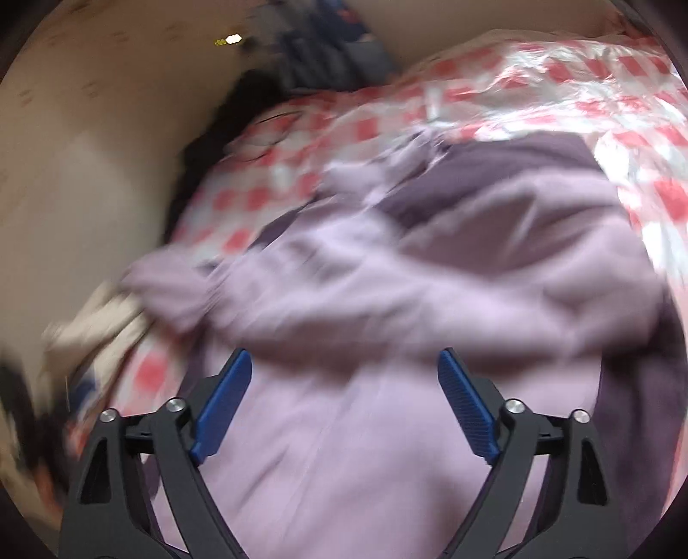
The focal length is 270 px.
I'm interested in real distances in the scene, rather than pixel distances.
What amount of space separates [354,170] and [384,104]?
0.862 ft

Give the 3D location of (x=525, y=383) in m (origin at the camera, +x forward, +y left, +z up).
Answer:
(0.112, -0.101, -0.056)

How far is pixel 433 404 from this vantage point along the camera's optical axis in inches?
5.66

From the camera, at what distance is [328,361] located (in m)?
0.218

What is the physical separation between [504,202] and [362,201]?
22.9 cm

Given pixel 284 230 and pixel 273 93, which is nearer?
pixel 284 230

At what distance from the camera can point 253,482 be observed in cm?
18.0

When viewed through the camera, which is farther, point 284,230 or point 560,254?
point 284,230

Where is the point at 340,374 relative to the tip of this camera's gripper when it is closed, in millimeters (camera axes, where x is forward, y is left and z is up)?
(82, 3, -41)

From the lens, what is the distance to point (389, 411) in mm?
161

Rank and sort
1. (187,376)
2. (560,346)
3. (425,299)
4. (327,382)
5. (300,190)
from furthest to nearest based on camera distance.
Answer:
(300,190) → (187,376) → (327,382) → (425,299) → (560,346)

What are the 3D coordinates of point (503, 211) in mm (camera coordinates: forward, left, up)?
(148, -107, 46)

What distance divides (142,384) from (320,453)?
1.235 feet

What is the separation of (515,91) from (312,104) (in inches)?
21.30

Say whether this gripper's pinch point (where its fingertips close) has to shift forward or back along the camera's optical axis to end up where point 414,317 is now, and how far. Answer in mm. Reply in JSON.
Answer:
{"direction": "forward", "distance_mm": 38}

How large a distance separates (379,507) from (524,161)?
0.312 metres

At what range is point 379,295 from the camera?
0.186 metres

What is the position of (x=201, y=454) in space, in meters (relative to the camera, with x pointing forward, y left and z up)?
(0.056, 0.040, -0.049)

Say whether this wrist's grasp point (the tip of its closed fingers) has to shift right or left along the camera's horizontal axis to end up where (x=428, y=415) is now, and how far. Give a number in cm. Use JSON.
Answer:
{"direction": "right", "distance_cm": 5.1}

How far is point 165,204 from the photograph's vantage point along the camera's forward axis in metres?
0.703

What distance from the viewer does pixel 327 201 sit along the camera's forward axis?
38.7 cm

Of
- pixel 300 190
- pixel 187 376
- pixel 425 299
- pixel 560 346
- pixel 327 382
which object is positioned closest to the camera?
pixel 560 346

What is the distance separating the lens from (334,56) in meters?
0.538

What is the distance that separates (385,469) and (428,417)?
4.3cm

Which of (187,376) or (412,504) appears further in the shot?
(187,376)

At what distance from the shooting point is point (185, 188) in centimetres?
62.2

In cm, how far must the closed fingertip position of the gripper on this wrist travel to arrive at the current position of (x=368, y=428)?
7.4
